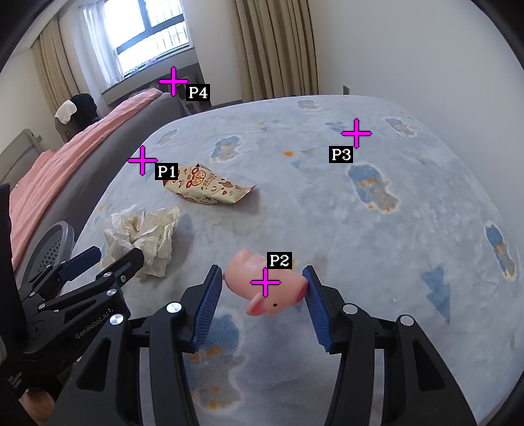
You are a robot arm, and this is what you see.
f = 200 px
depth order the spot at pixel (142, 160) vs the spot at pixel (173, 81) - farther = spot at pixel (173, 81)
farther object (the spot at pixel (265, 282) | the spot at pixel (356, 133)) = spot at pixel (356, 133)
